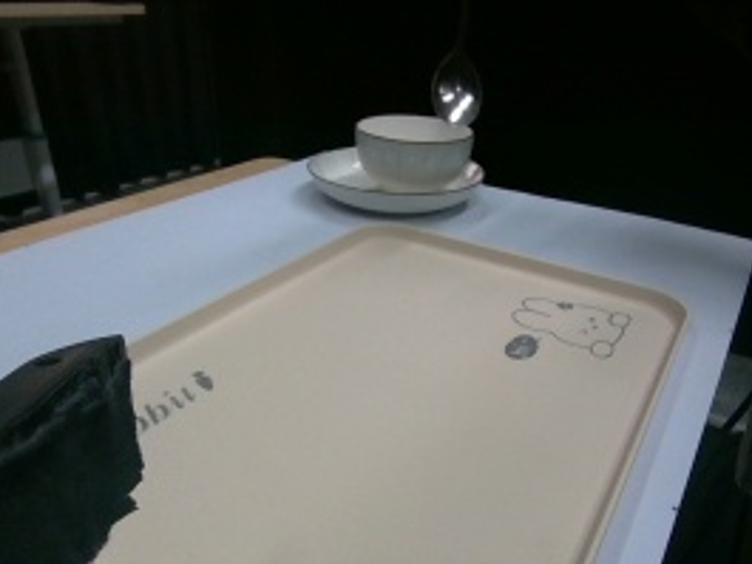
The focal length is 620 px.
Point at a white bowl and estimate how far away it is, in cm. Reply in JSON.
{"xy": [412, 148], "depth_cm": 55.2}
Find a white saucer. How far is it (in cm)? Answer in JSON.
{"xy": [344, 182], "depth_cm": 61.3}
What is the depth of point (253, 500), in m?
0.266
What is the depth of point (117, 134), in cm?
209.0
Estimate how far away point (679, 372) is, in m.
0.371
